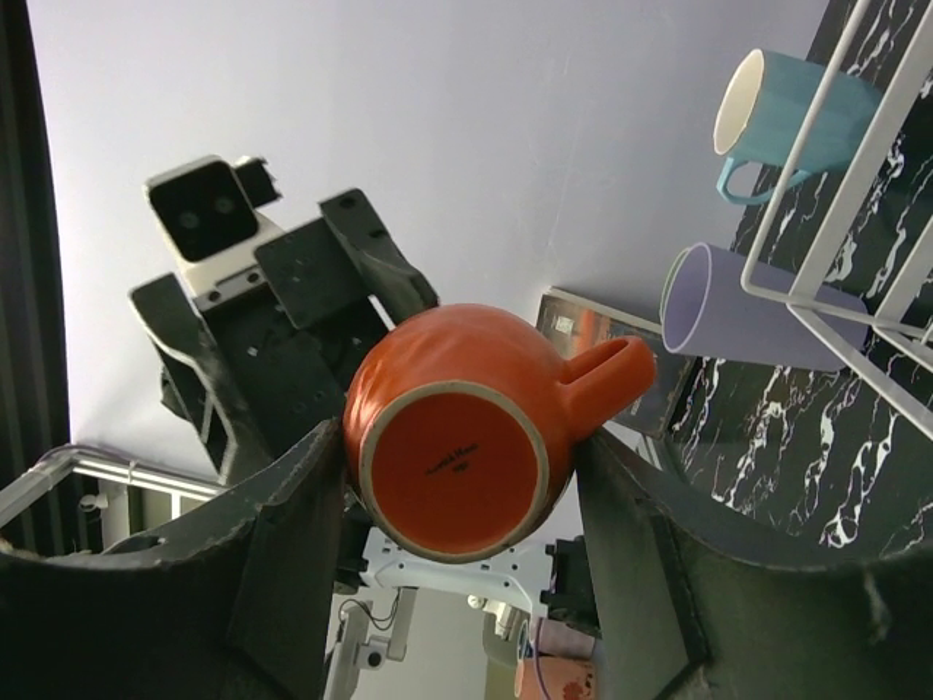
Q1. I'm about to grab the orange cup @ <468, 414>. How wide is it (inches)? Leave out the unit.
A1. 2.1

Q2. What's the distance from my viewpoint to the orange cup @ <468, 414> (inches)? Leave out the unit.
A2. 4.5

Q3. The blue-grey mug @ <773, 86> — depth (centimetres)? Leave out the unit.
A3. 42.7

